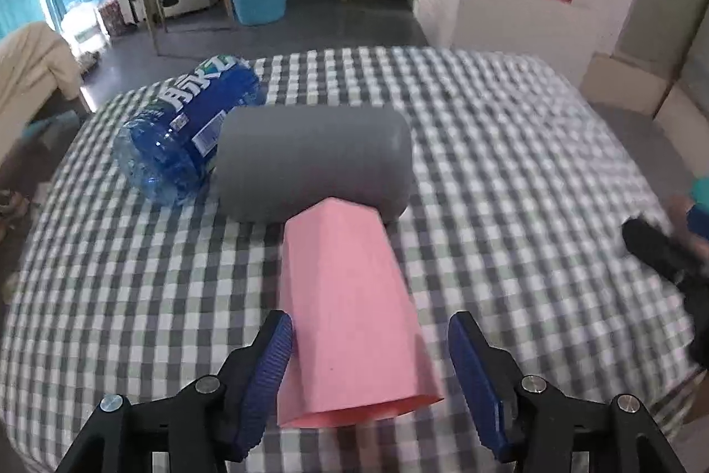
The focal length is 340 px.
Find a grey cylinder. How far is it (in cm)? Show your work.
Location: (281, 160)
Opposite edges: (215, 164), (411, 162)
Apparent size = √((411 - 215)² + (164 - 162)²) = 196 px
Physical size ≈ 10.1 cm
Depth = focal length × physical size / apparent size = 340 × 10.1 / 196 = 17.5 cm
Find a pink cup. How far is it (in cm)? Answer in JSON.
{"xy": [358, 364], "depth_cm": 11.1}
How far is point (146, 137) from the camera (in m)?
0.18
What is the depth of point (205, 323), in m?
0.18
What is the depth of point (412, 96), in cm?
29.9
